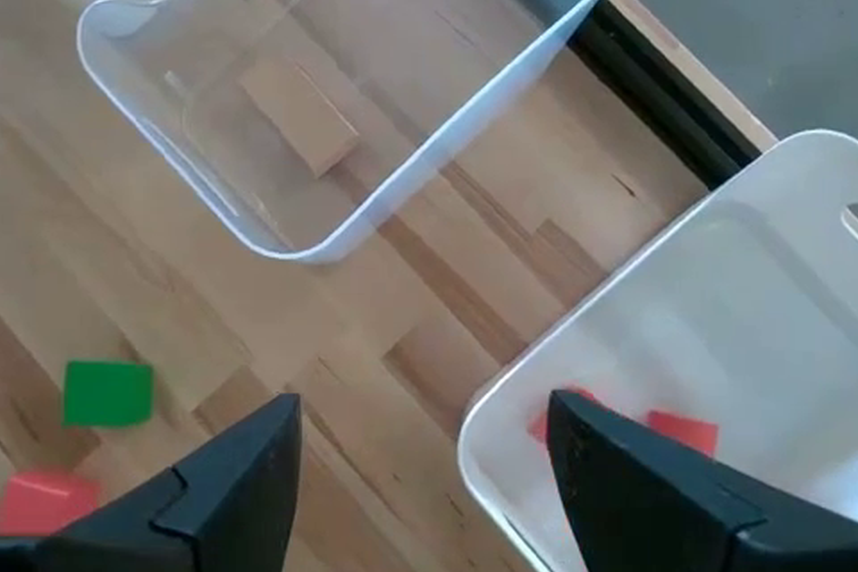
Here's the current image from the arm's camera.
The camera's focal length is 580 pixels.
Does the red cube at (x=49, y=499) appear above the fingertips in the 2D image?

no

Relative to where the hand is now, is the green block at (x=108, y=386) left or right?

left

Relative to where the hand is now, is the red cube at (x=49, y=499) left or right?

left

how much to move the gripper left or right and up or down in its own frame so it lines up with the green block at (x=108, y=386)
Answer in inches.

left: 5.3, then down: 2.8

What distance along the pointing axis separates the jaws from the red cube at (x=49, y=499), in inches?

4.9

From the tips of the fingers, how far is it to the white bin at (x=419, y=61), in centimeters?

25.0

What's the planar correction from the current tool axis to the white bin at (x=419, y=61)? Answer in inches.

right: 0.5, then up: 2.9

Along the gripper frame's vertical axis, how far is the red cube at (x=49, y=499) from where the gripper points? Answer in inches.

down: 4.7

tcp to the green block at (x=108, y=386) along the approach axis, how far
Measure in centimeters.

14.6

